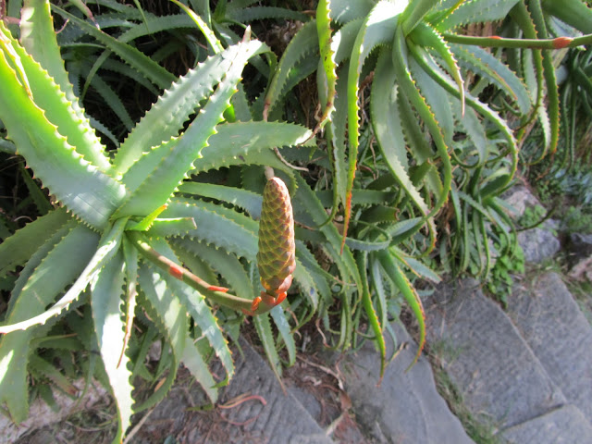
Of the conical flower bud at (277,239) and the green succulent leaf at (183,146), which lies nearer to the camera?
the conical flower bud
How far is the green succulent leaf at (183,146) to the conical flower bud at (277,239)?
Looks like 28.5 cm.
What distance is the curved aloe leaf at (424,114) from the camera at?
Estimated at 102.2 cm.
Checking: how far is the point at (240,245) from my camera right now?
I'd estimate 90.3 cm.
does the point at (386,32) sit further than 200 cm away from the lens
No
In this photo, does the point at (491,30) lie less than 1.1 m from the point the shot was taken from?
No
